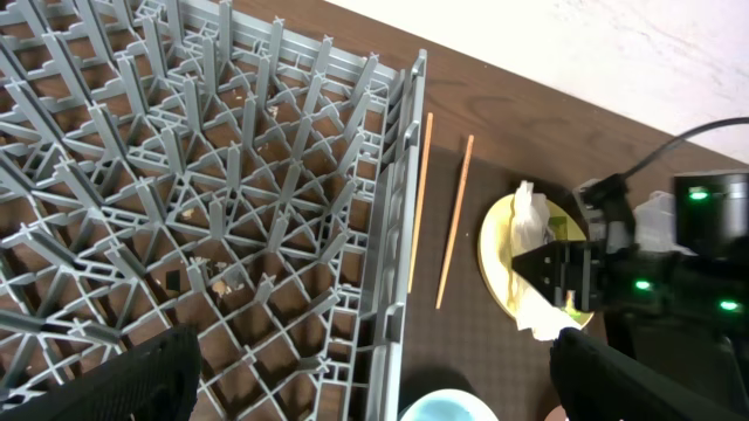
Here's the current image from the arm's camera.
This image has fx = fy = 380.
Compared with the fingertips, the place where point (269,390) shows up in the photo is lower.
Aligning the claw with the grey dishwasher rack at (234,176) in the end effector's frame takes 0.14 metres to the left and 0.06 metres down.
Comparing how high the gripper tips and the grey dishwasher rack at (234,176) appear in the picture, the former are lower.
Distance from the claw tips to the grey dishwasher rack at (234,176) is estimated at 0.31 metres.
